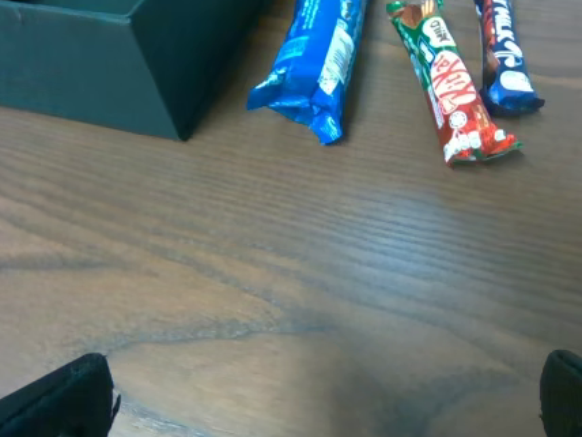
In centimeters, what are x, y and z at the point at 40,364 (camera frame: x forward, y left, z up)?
(19.9, 11.0, -6.4)

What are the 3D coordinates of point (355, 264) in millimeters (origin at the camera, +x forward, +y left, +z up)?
(211, -31, -22)

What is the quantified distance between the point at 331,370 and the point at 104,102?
18.9 centimetres

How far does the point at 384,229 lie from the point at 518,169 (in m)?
0.084

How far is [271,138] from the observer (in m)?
0.259

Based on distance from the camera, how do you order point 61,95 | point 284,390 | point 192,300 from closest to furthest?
point 284,390, point 192,300, point 61,95

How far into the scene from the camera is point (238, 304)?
205 millimetres

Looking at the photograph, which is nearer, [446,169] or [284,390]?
[284,390]

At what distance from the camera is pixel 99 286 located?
217 mm

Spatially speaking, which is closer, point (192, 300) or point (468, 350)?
point (468, 350)

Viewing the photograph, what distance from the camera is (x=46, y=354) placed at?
0.201 m

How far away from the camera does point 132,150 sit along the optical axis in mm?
264

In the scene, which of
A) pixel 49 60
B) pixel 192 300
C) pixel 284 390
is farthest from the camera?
pixel 49 60

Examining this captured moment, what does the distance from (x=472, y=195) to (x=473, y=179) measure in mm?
11

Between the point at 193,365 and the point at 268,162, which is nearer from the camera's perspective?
the point at 193,365

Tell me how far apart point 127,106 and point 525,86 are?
218mm

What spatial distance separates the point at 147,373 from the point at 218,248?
2.57 inches

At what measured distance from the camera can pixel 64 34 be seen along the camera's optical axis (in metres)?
0.217

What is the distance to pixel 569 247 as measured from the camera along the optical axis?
20.5 centimetres

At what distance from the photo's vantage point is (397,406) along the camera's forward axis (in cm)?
17.4

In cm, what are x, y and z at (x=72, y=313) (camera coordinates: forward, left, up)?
(21.1, 10.1, -4.4)

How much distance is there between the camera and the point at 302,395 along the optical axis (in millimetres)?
181

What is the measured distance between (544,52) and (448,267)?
0.586 feet
